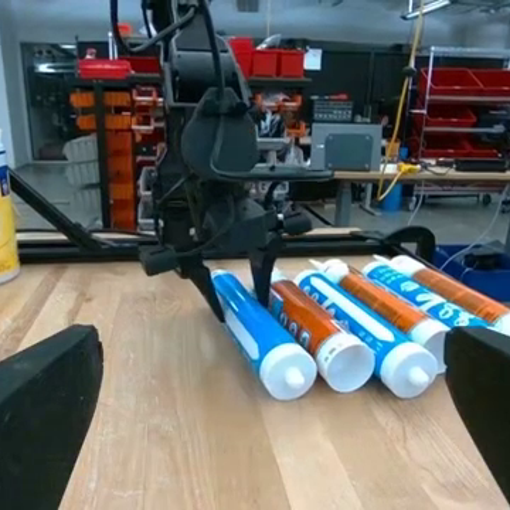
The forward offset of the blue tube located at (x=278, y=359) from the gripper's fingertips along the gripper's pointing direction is 24 cm.
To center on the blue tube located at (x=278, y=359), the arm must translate right.
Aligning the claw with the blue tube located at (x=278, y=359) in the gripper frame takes 3 cm to the right and 16 cm down.
